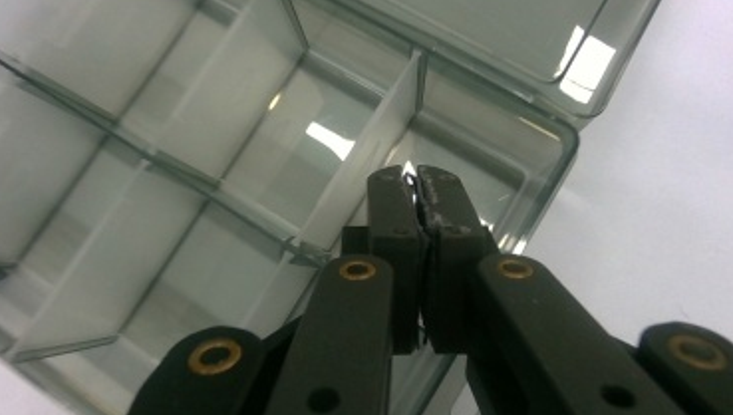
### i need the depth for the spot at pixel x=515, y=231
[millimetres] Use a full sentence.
The spot at pixel x=515, y=231 lies at roughly 145 millimetres from the camera.

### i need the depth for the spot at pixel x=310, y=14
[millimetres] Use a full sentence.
The photo places the spot at pixel x=310, y=14 at a depth of 165 millimetres.

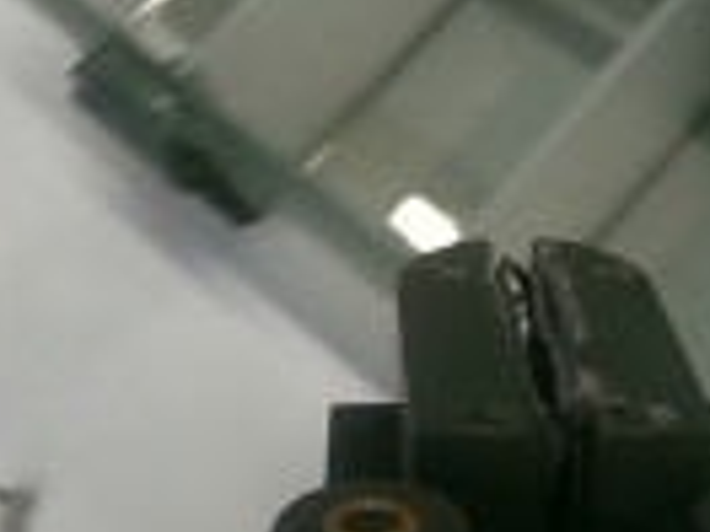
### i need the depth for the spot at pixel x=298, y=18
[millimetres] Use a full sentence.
The spot at pixel x=298, y=18 lies at roughly 179 millimetres from the camera.

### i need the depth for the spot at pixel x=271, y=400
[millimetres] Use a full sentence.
The photo places the spot at pixel x=271, y=400 at a depth of 190 millimetres.

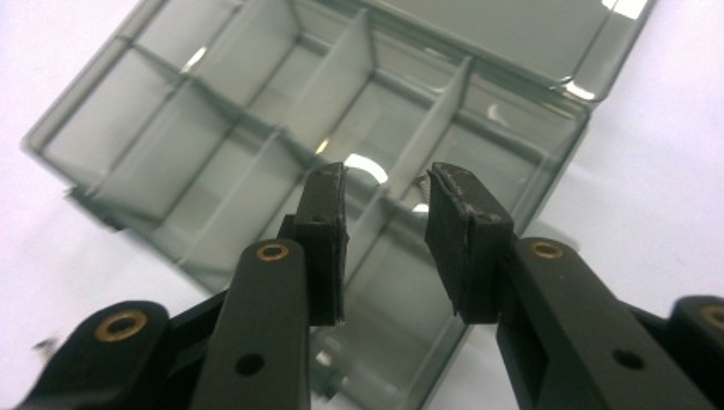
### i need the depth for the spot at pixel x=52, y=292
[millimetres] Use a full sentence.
The spot at pixel x=52, y=292 lies at roughly 186 millimetres from the camera.

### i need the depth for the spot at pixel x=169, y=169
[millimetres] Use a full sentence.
The photo places the spot at pixel x=169, y=169 at a depth of 173 millimetres.

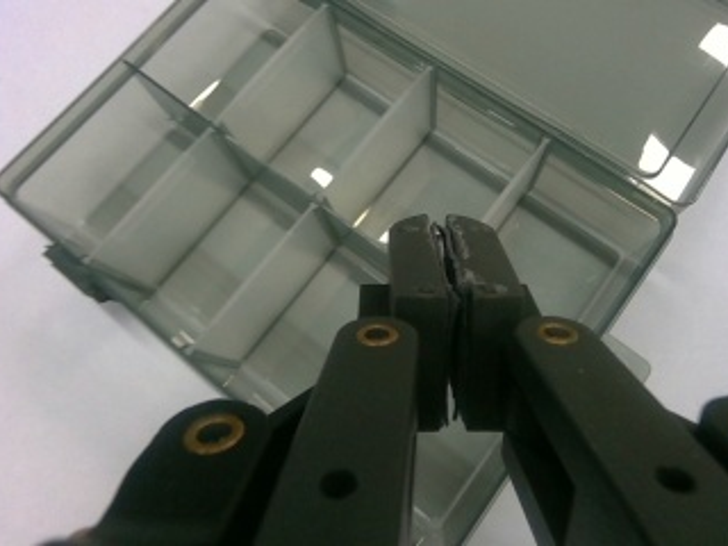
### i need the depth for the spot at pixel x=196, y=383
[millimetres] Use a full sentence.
The spot at pixel x=196, y=383 lies at roughly 195 millimetres from the camera.

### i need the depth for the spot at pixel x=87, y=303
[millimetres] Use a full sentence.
The photo places the spot at pixel x=87, y=303 at a depth of 211 millimetres.

